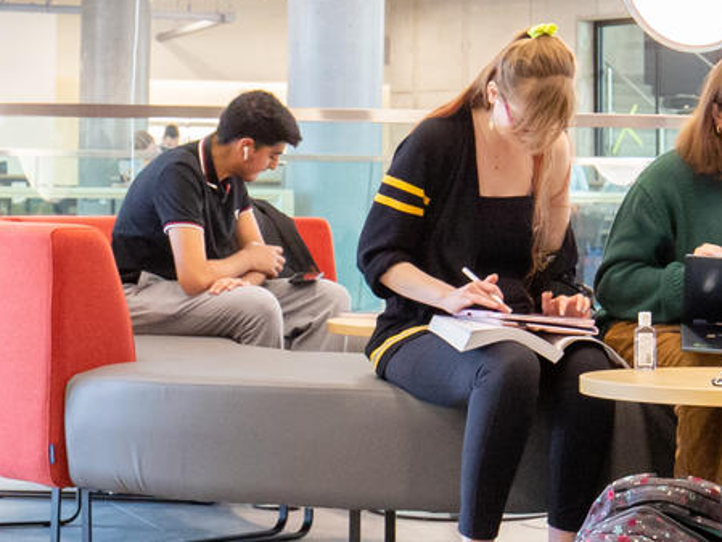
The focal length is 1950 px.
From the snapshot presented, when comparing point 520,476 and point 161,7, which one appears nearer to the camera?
point 520,476

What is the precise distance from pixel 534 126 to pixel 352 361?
2.70ft

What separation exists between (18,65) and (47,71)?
320 mm

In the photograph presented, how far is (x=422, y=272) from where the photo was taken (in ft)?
12.6

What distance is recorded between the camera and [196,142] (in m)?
5.27

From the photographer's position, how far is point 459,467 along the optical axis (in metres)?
3.80

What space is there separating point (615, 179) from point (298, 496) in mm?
4204

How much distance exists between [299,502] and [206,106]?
11.1 ft

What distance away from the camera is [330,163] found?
736 centimetres

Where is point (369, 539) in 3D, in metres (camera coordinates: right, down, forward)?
(0.02, 0.64, 4.71)

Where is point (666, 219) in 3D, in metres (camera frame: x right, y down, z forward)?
(0.60, -0.10, 3.84)

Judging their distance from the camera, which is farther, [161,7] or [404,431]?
[161,7]

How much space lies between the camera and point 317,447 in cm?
389

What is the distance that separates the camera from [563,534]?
148 inches

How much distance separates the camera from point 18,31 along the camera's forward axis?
2104 cm

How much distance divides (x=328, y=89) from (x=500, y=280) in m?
9.15

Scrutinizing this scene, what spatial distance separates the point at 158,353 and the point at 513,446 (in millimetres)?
1181

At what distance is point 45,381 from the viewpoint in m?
4.17

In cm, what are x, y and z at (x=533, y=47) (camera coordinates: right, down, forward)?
(33, -43, 375)

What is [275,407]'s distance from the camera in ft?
12.9
